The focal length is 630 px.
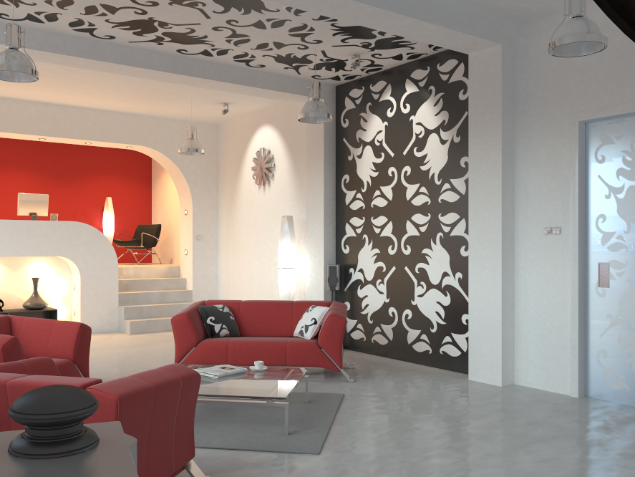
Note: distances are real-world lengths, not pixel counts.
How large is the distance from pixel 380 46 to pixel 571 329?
11.4 feet

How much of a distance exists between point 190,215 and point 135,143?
59.9 inches

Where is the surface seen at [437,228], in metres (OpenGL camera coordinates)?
(1.33, 0.11, -7.09)

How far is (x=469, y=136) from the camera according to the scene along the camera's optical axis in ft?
21.3

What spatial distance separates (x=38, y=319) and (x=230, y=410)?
1.96 meters

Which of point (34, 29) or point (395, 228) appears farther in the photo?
point (395, 228)

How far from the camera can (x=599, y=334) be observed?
5690 mm

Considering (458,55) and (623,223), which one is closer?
(623,223)

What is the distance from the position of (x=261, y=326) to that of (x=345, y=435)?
2.60m

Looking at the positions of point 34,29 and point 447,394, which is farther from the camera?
point 34,29

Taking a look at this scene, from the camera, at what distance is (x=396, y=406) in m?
5.37

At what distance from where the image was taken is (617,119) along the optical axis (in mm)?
5585

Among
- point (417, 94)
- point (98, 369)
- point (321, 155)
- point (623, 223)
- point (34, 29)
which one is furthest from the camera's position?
point (321, 155)

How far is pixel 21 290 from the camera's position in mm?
9597

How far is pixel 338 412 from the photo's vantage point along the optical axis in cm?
515

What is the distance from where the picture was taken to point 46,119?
943cm

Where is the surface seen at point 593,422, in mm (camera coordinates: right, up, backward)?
(2126, -1414, -4933)

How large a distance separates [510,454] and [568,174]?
9.21 ft

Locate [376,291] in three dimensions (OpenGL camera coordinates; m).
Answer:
(0.73, -0.65, -7.87)

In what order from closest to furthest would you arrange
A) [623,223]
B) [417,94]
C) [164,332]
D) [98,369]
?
[623,223]
[98,369]
[417,94]
[164,332]

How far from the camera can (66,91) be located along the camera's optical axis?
8722 mm

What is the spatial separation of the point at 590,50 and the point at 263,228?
244 inches

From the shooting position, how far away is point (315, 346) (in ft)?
20.7
